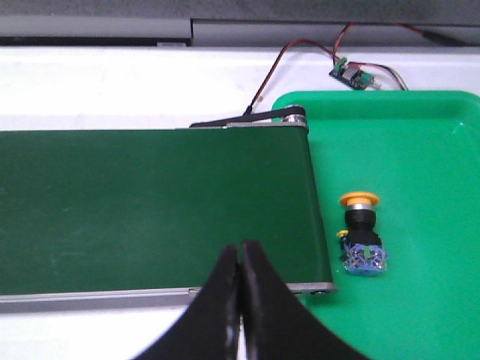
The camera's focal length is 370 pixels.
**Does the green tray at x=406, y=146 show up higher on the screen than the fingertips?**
yes

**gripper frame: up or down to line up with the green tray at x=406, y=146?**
down

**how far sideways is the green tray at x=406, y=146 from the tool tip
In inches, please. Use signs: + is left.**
-7.4

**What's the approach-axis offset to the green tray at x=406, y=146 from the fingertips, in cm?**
31.3

